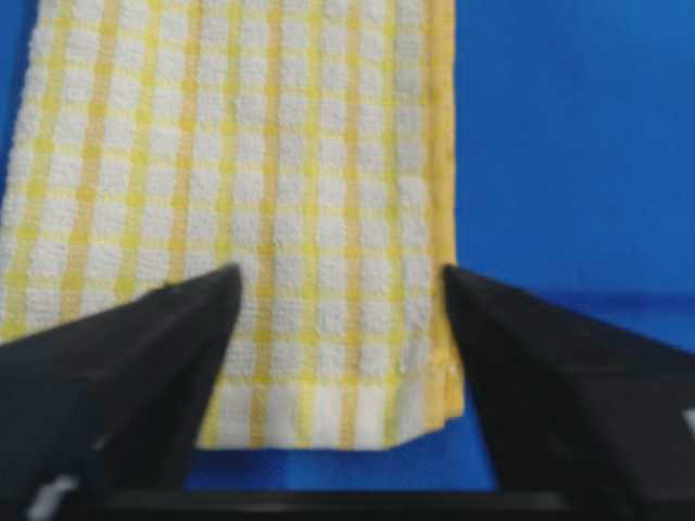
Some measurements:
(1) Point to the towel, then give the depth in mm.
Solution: (250, 164), 209 mm
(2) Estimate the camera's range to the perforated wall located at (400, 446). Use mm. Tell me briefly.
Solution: This image doesn't seem to have a perforated wall in it.
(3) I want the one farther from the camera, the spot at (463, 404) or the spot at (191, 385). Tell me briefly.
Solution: The spot at (463, 404), I'd say.
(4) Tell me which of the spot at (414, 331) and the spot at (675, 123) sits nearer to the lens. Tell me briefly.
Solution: the spot at (414, 331)
